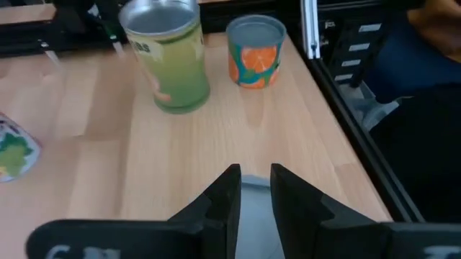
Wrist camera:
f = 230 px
### In the camera view, does sliding the orange can near (256, 50) away from the green can near (169, 57) mean moving it left or right?
Right

### Someone faces the lens and wants the orange can near (256, 50). Starting from the green can near (169, 57), which way should they reach, their left or right?
Left

